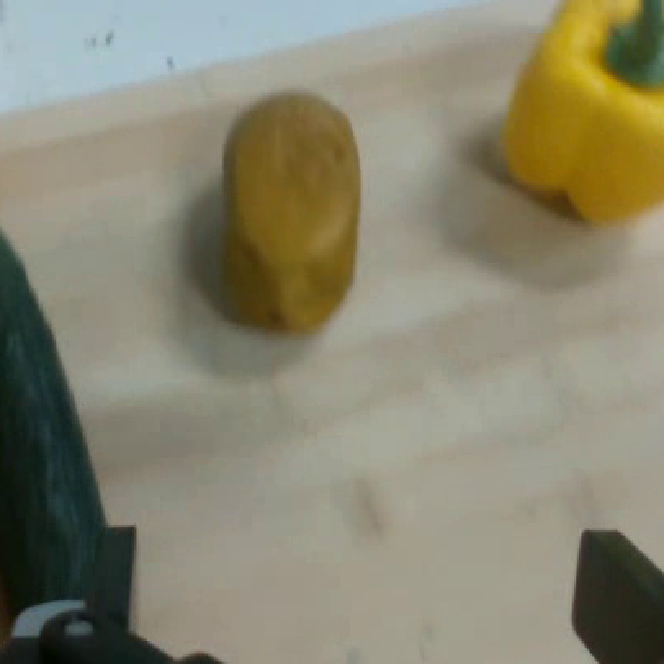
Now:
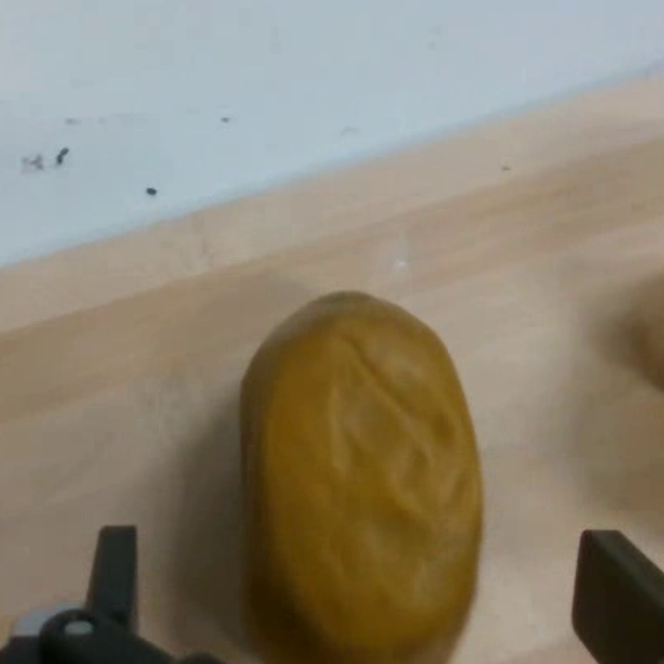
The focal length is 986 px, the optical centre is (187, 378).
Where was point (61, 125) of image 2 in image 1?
[108, 18]
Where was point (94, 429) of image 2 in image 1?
[129, 196]
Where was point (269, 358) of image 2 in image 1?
[240, 126]
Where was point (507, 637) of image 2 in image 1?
[389, 316]
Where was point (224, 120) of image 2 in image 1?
[219, 16]
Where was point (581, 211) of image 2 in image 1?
[456, 75]
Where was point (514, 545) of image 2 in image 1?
[397, 267]
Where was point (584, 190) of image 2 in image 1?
[459, 63]
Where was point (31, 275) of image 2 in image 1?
[88, 106]
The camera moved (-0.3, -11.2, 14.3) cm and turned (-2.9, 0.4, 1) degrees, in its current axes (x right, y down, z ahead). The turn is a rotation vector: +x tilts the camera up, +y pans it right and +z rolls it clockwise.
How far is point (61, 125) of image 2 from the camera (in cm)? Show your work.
Match in image 1: (108, 18)
Lens distortion: small
With the camera's turn undone = (108, 18) rotated by (2.9, -0.4, -1) degrees = (93, -38)
Shift in y = -38 − 125 = -163 px
Pixels from centre = -38 − 378 = -416 px
Depth = (focal length × move down − pixels from centre × move ahead) / shift = (986 × (-11.2) − (-416) × 14.3) / (-163) = (-11043.2 − (-5948.8)) / (-163) = -5094.4 / (-163) = 31.3 cm
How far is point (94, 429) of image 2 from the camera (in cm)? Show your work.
Match in image 1: (129, 196)
Lens distortion: small
With the camera's turn undone = (129, 196) rotated by (2.9, -0.4, -1) degrees = (118, 145)
Shift in y = 145 − 429 = -284 px
Pixels from centre = 145 − 378 = -233 px
Depth = (focal length × move down − pixels from centre × move ahead) / shift = (986 × (-11.2) − (-233) × 14.3) / (-284) = (-11043.2 − (-3331.9)) / (-284) = -7711.3 / (-284) = 27.2 cm
